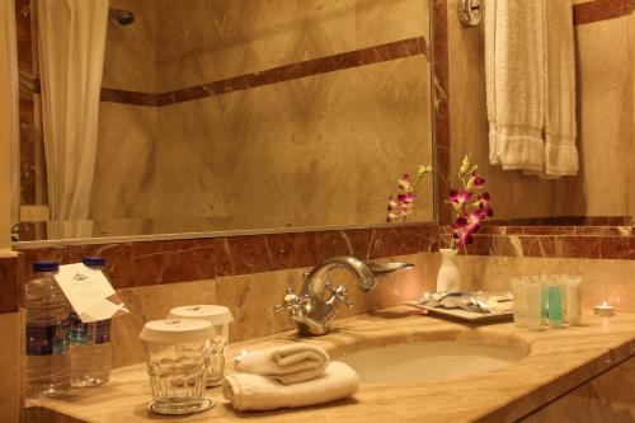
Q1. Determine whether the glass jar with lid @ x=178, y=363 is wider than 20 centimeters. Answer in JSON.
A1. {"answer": false}

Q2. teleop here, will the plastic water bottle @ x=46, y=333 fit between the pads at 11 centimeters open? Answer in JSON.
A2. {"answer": true}

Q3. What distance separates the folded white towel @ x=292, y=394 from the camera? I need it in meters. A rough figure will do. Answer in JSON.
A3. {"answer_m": 1.25}

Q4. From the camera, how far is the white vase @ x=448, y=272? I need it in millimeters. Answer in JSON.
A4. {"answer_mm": 1956}

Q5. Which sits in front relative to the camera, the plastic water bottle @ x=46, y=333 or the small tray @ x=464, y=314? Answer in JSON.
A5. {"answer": "plastic water bottle"}

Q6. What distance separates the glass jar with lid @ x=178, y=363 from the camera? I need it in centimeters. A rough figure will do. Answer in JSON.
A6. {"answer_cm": 126}

